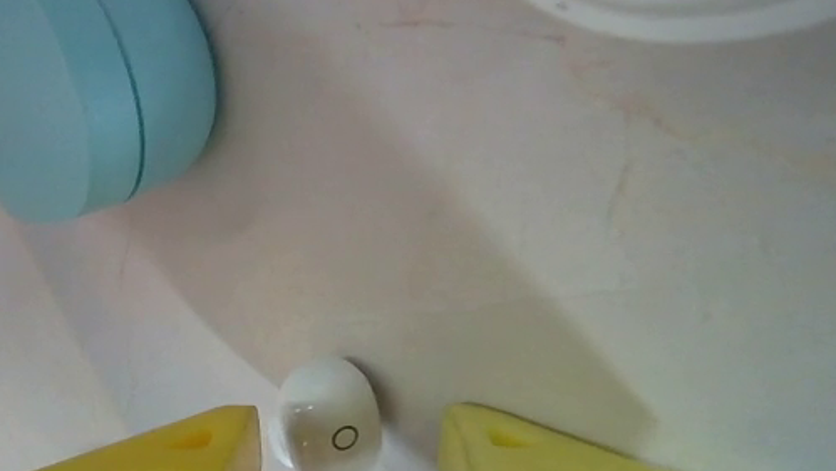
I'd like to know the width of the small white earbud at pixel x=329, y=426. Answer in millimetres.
18 millimetres

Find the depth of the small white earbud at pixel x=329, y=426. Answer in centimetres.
9 centimetres

